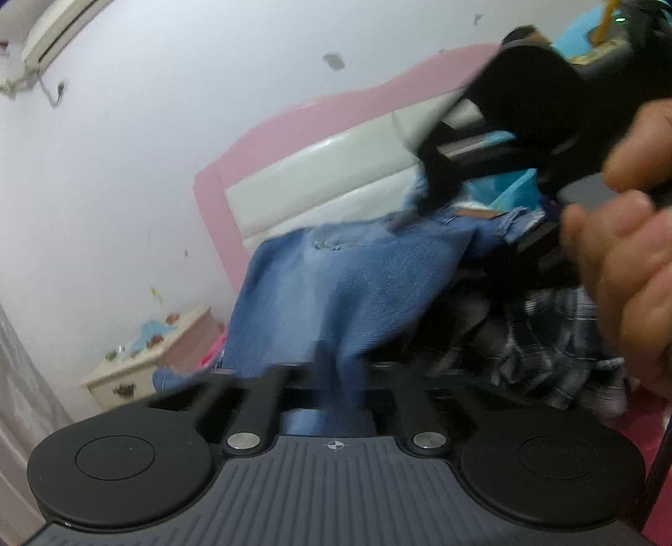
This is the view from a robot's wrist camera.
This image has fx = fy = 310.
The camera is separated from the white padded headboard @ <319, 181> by 37.9 inches.
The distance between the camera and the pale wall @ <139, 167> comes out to 39.4 inches.
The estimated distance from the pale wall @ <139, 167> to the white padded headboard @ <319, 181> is 28.6 inches.
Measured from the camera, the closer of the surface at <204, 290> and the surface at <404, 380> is the surface at <404, 380>.
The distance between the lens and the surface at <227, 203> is 40.2 inches.
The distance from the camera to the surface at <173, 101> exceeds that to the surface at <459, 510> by 36.1 inches.
